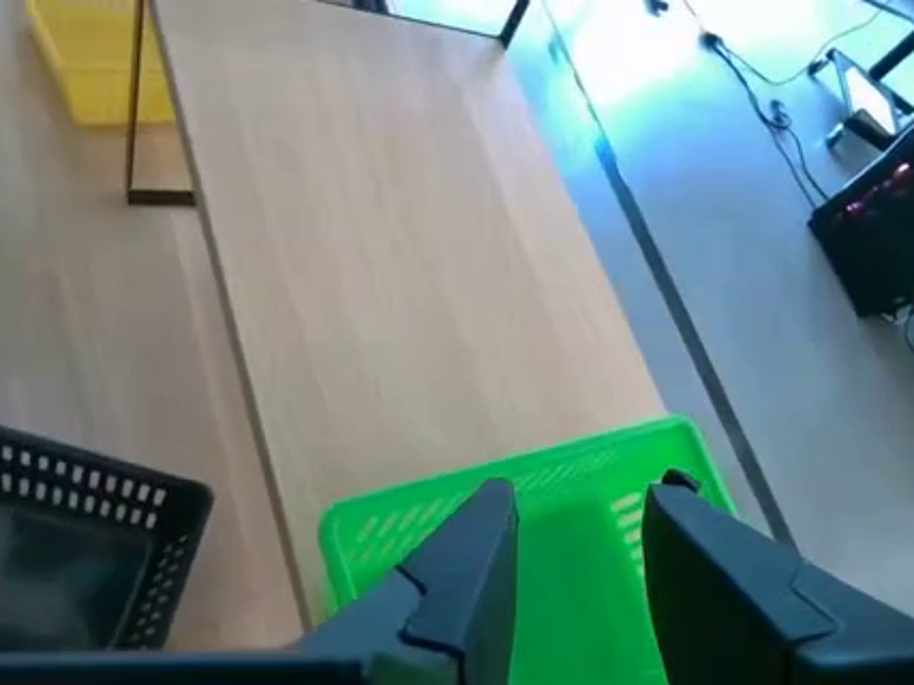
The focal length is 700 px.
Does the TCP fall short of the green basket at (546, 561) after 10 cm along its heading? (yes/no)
yes
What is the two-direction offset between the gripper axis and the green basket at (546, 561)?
0.1 cm to the right / 10.9 cm down
